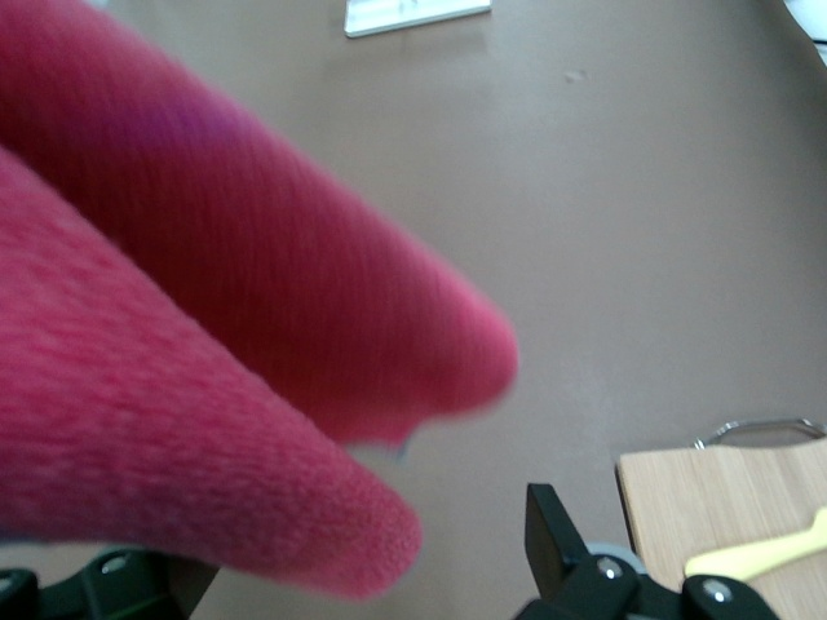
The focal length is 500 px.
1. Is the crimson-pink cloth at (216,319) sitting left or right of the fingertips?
Left.
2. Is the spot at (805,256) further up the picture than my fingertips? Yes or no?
Yes.
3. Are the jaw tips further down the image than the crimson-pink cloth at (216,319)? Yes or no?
Yes.
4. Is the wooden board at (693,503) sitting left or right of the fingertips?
Right.
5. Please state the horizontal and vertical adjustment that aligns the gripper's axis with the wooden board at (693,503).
Right: 221 millimeters, then down: 108 millimeters.
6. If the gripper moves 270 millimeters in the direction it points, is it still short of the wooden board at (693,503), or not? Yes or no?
No.
